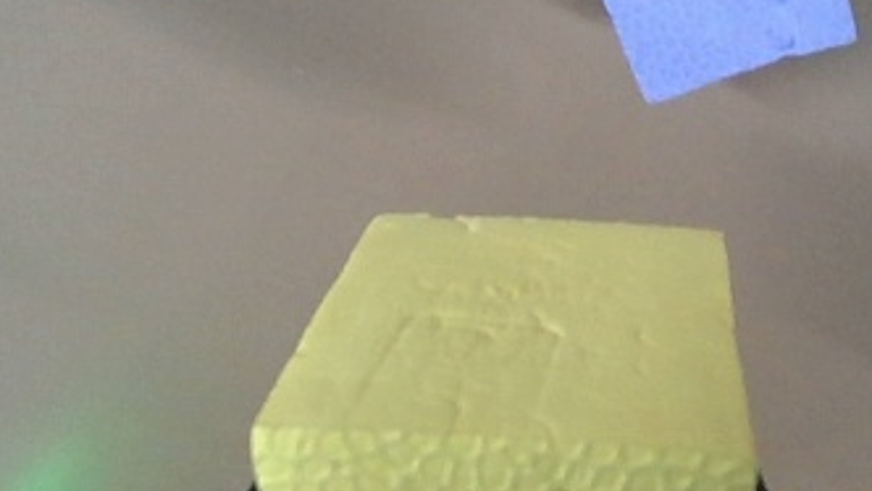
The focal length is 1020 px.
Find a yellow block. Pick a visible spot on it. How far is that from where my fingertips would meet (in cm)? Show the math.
Where the fingertips would meet: at (524, 483), depth ≈ 16.4 cm
Yellow block: at (508, 447), depth ≈ 11.2 cm
Forward = object depth - fingertip depth = 11.2 - 16.4 = -5.2 cm
Right of the fingertips ≈ 0.1 cm
Down from the fingertips ≈ -2.4 cm
Distance = √(forward² + right² + down²) = √((-5.2)² + 0.1² + (-2.4)²) = 5.7 cm
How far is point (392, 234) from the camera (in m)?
0.161
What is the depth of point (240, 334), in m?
0.413
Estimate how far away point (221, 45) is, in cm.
36.2
